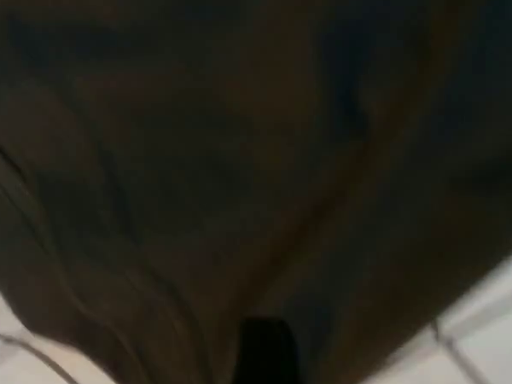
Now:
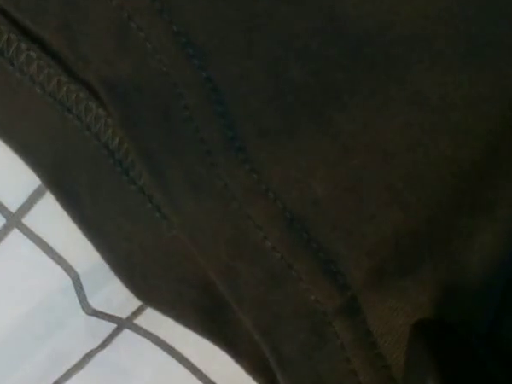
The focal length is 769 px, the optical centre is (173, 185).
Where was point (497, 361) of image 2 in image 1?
on the gripper
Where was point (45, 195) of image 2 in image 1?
out of view
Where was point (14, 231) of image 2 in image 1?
out of view
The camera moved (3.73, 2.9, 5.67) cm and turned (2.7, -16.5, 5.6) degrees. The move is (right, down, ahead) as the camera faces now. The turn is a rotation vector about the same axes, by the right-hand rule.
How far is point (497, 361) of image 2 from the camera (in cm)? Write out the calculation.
Match in image 1: it moves with the camera, so can't triangulate
Depth ≈ 10.2 cm
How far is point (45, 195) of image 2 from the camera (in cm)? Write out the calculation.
Match in image 1: out of view, so can't triangulate
Depth ≈ 17.3 cm
